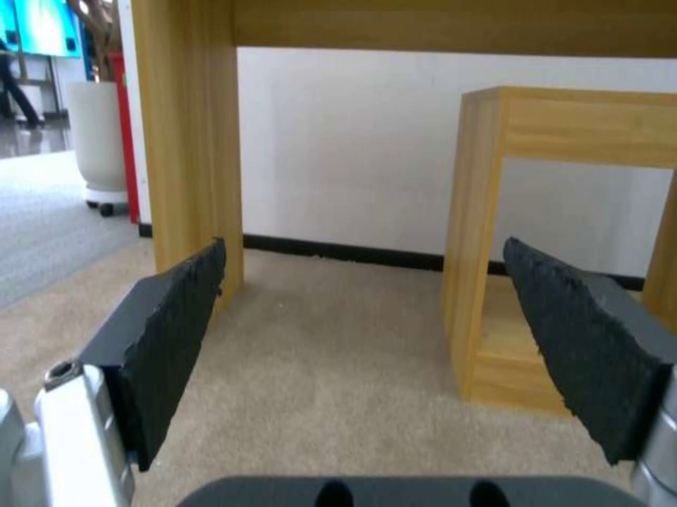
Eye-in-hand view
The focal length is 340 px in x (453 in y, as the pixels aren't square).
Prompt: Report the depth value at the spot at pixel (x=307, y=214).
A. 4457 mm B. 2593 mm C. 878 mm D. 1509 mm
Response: D

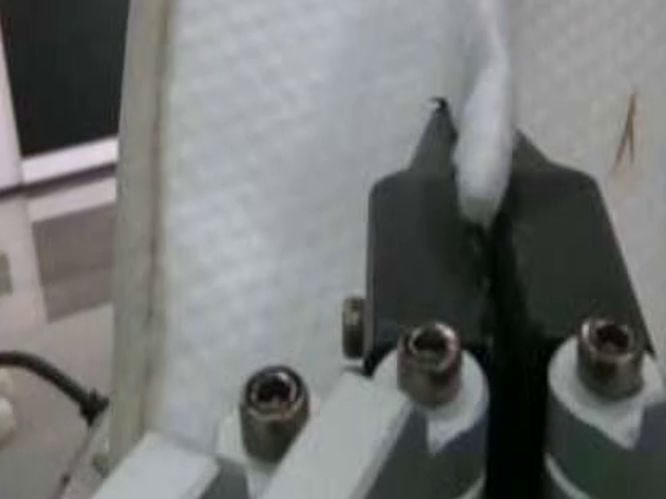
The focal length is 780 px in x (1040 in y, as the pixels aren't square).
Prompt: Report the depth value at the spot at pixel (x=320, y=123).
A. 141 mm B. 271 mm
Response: A

